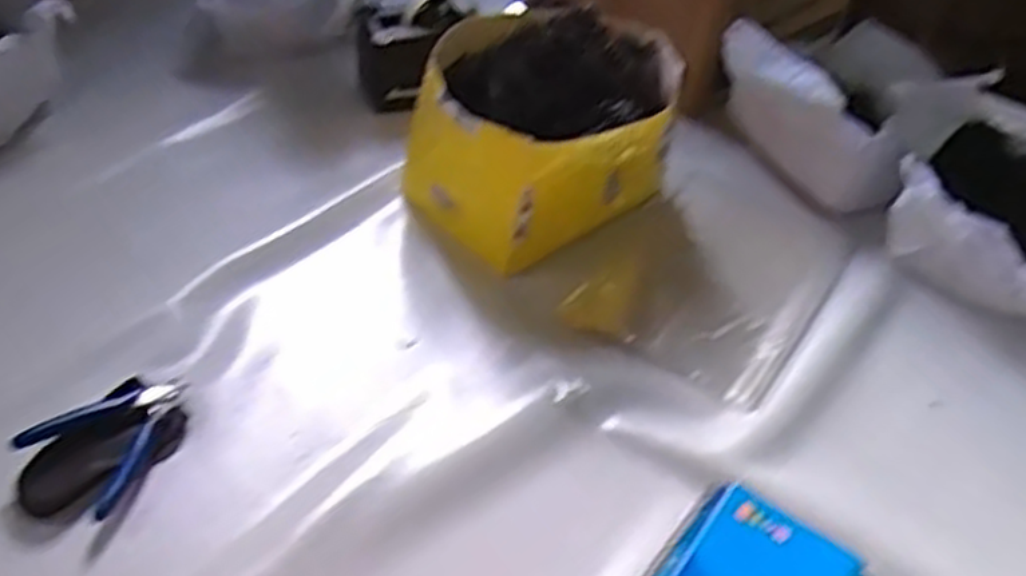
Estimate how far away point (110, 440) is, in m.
0.677
